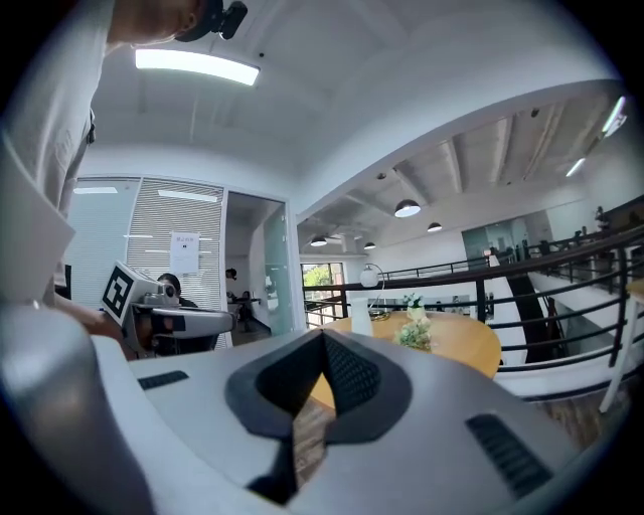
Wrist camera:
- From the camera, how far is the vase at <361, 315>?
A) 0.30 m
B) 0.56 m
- B
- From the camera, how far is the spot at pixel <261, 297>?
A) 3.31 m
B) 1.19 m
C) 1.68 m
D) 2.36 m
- A
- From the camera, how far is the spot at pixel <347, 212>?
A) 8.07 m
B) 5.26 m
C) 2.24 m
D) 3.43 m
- B
